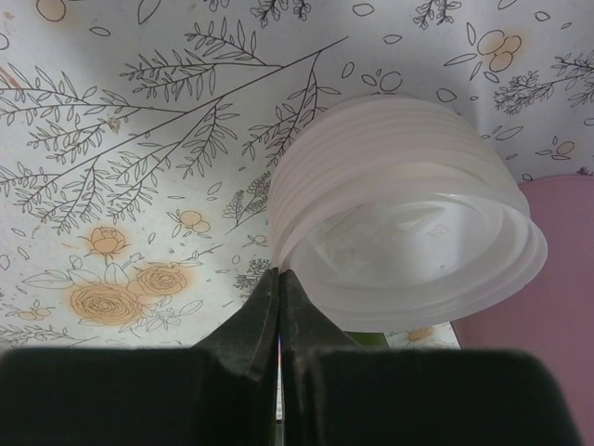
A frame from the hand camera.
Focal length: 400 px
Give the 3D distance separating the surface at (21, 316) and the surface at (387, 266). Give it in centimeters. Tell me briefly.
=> Close to 21.4 centimetres.
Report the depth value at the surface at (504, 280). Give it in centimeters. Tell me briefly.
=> The camera is 15.5 centimetres from the surface at (504, 280).
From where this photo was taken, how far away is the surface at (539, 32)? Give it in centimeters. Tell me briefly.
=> The surface at (539, 32) sits about 14.6 centimetres away.
